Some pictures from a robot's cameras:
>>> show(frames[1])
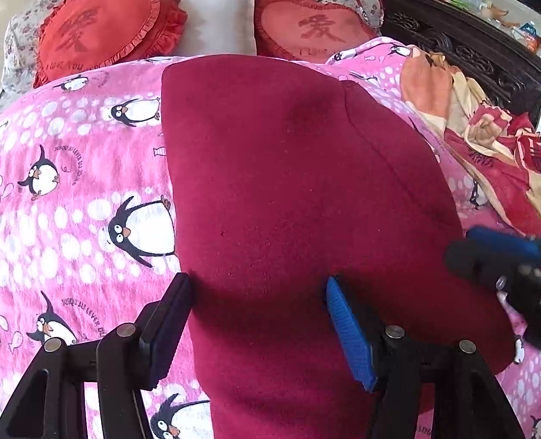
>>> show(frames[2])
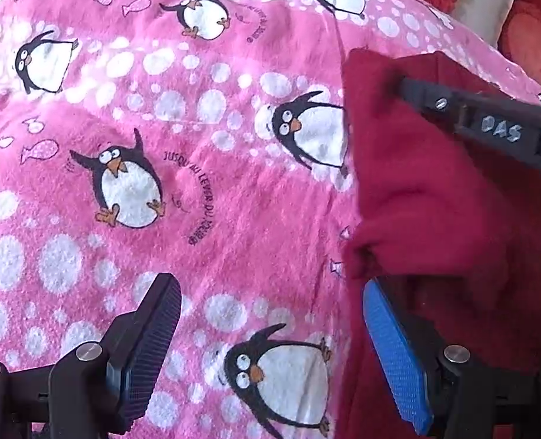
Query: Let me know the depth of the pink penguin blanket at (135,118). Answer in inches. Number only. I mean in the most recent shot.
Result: 7.1
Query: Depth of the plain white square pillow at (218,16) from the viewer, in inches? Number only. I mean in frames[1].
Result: 19.8
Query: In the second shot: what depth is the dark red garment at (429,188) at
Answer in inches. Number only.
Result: 6.1
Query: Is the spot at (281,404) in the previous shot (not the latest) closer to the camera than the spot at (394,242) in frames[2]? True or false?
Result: True
